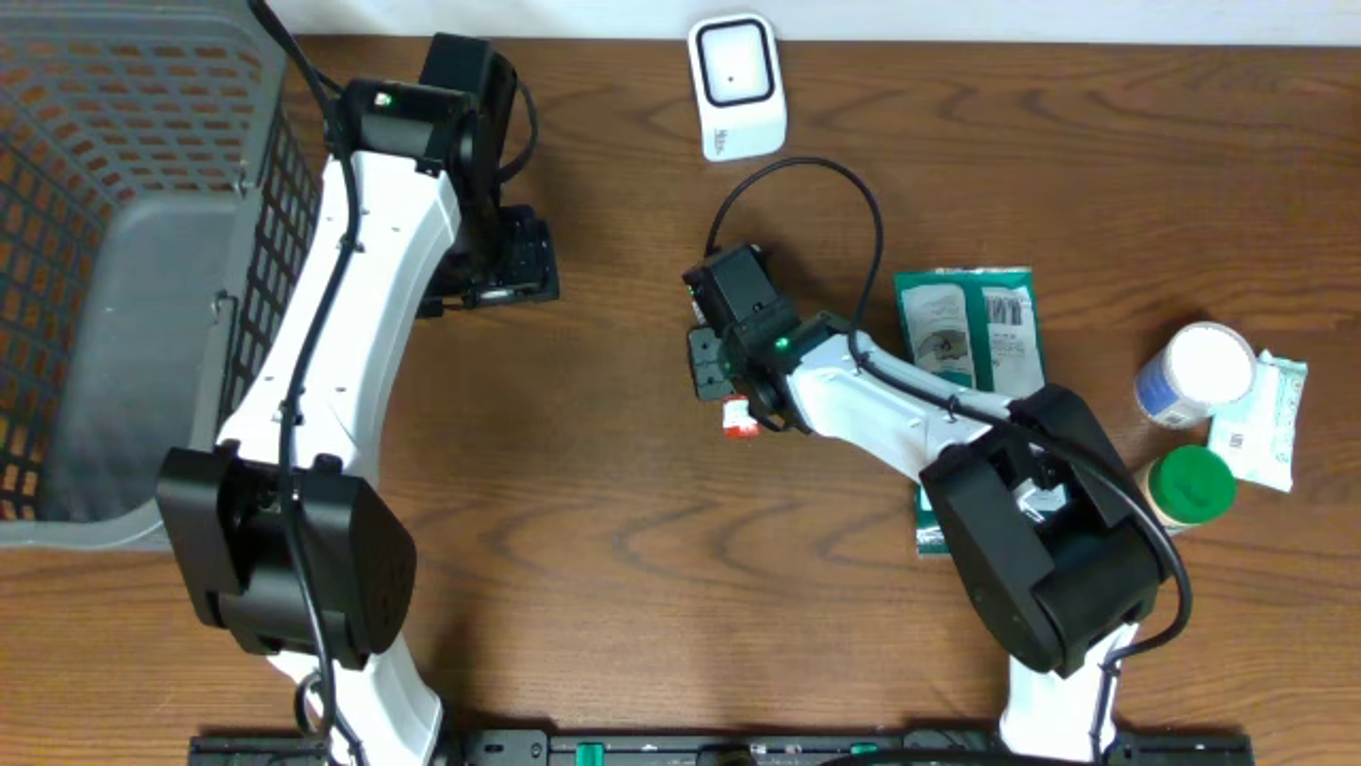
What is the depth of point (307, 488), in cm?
43.1
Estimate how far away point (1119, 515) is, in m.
0.498
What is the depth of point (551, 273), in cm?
72.4
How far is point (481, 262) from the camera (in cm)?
67.0
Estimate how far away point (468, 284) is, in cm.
69.3
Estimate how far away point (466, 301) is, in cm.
70.8
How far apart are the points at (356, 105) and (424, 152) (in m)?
0.052
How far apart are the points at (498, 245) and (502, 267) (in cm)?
2.8
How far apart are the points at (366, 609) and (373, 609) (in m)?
0.009
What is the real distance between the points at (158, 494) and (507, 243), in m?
0.329
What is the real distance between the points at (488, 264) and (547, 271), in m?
0.058
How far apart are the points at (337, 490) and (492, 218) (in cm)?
27.1
